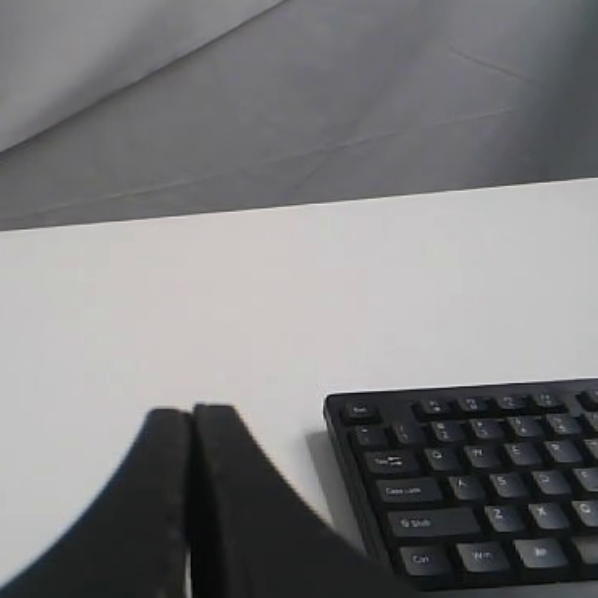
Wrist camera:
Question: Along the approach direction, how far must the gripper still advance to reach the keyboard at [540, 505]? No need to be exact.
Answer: 18 cm

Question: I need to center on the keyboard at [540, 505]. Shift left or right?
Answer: Right

